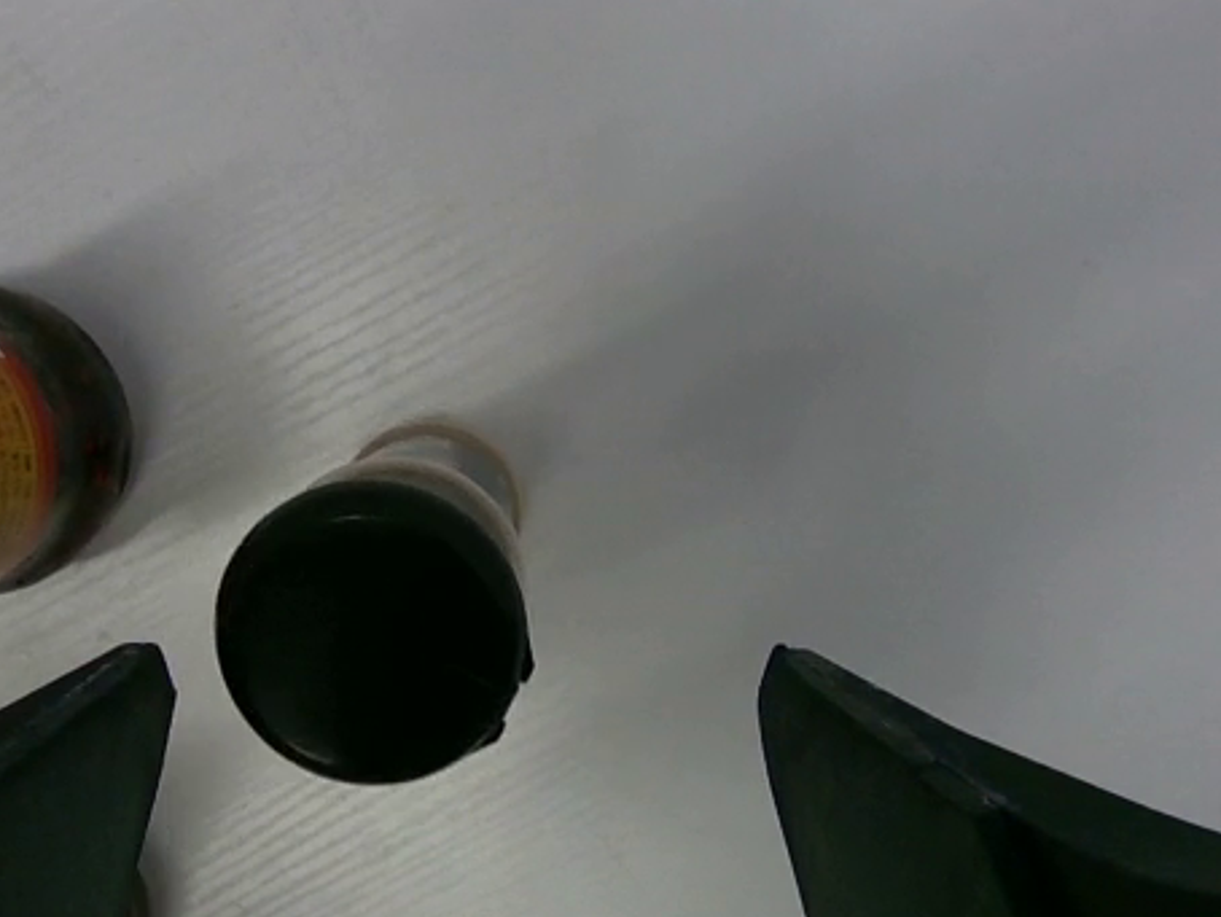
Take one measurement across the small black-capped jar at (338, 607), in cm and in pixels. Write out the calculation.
Actual size ≈ 3.9 cm
Opposite edges: (216, 617), (522, 593)
Size in the image = √((522 − 216)² + (617 − 593)²) = 307 px
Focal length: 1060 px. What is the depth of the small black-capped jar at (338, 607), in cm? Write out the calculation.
Depth = focal length × actual size ÷ size in the image = 1060 × 3.9 ÷ 307 = 13.5 cm
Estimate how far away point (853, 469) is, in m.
0.23
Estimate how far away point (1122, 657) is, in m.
0.23
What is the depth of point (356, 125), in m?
0.22
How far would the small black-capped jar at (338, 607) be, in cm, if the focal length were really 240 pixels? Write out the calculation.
Depth = focal length × actual size ÷ size in the image = 240 × 3.9 ÷ 307 = 3.0 cm
